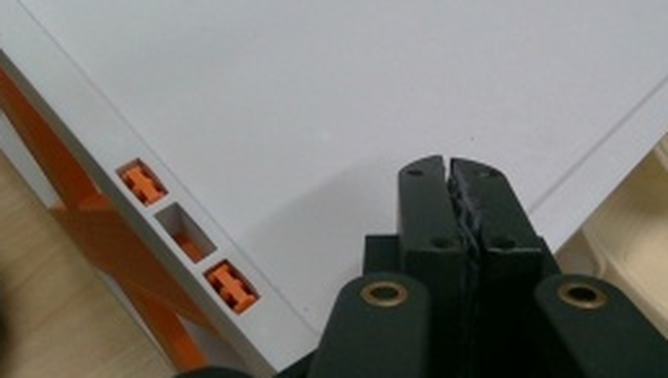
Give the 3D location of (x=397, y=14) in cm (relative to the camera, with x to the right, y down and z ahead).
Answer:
(1.6, -4.4, 14.2)

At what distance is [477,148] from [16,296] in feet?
0.761

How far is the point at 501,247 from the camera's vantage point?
0.253 ft

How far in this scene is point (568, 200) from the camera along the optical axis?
11.8 centimetres

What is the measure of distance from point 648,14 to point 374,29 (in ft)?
0.285

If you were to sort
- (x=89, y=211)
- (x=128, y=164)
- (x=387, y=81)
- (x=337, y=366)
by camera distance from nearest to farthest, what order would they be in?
(x=337, y=366), (x=128, y=164), (x=387, y=81), (x=89, y=211)

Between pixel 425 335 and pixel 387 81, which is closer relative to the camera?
pixel 425 335

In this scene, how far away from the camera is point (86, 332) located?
260 mm

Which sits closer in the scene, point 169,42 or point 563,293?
point 563,293

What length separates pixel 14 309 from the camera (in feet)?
0.862

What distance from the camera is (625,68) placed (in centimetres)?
14.5

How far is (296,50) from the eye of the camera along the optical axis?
0.131 meters

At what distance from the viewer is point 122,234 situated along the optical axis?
0.146 meters

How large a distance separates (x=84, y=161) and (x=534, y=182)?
9.3cm

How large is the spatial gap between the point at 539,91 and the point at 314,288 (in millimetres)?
77

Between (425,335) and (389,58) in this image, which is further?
(389,58)

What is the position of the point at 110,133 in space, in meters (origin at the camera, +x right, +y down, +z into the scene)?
(-0.042, -0.011, 0.112)

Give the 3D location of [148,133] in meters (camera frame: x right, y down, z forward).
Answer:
(-0.036, -0.011, 0.114)

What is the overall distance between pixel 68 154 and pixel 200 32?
60 millimetres

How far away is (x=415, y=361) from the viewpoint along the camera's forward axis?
2.34 inches

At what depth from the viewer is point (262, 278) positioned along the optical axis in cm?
10.0

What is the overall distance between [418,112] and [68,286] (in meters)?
0.211

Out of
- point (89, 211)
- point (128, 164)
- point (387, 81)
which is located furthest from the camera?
point (89, 211)
